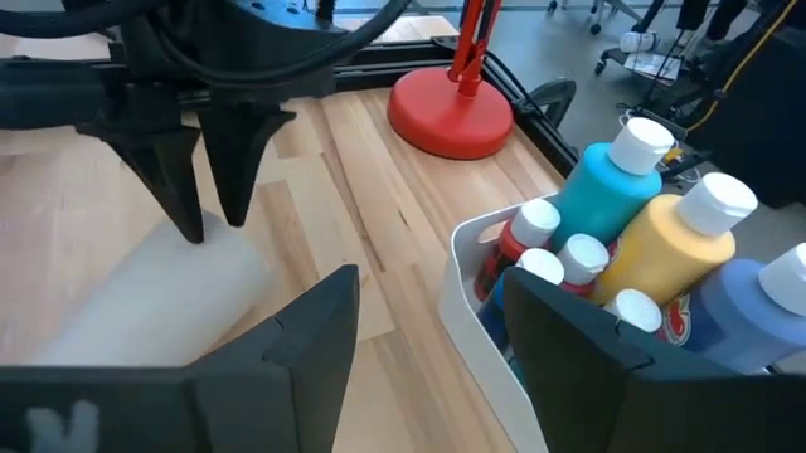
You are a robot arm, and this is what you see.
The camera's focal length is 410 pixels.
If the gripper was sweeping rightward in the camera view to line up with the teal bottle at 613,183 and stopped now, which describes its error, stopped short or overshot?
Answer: stopped short
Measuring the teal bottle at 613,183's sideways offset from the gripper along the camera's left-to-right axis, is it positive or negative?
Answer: positive
